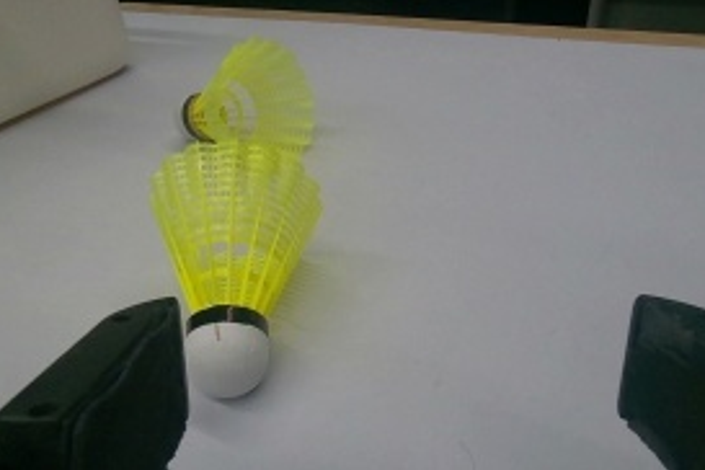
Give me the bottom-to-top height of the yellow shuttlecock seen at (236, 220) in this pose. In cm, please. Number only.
5.6
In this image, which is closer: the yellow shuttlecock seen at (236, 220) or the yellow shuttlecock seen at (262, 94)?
yellow shuttlecock seen at (236, 220)
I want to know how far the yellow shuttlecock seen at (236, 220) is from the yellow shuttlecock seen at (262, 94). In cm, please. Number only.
14.3
